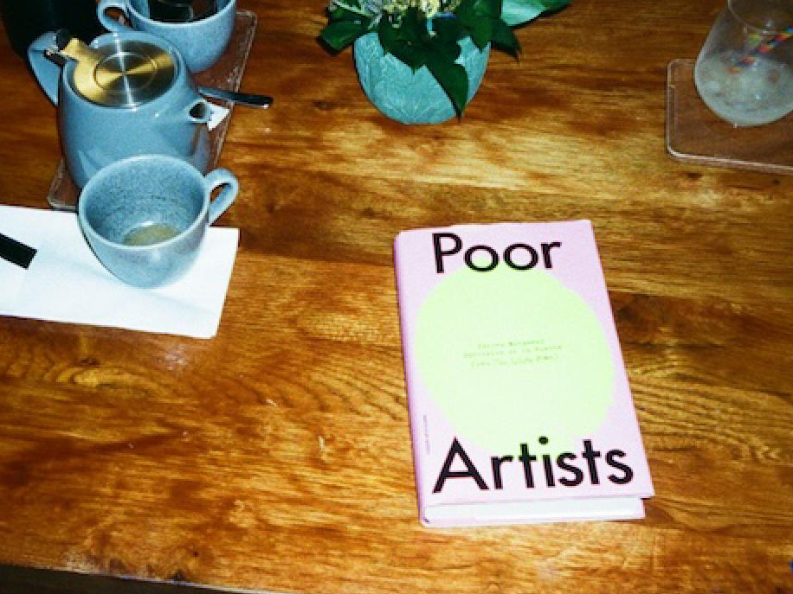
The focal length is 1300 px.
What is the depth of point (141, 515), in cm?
83.9
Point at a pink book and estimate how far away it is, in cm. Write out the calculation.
Position in the image: (516, 378)
Edges: (472, 225), (555, 520)
Size in pixels = sqrt((555 - 472)^2 + (520 - 225)^2) = 306 px
Actual size: about 20.7 cm
Distance = focal length * actual size / size in pixels = 1300 * 20.7 / 306 = 87.9 cm
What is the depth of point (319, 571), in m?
0.817
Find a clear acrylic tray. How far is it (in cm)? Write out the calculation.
Position in the image: (209, 79)
Edges: (51, 207), (256, 30)
Size in pixels = sqrt((256 - 51)^2 + (207 - 30)^2) = 271 px
Actual size: about 21.8 cm
Distance = focal length * actual size / size in pixels = 1300 * 21.8 / 271 = 104.6 cm
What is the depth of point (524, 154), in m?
0.998
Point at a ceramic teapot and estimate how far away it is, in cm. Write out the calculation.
Position in the image: (121, 100)
Edges: (29, 61), (211, 139)
Size in pixels = sqrt((211 - 29)^2 + (139 - 61)^2) = 198 px
Actual size: about 13.9 cm
Distance = focal length * actual size / size in pixels = 1300 * 13.9 / 198 = 91.3 cm
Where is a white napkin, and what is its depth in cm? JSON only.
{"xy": [84, 278], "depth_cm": 93.3}
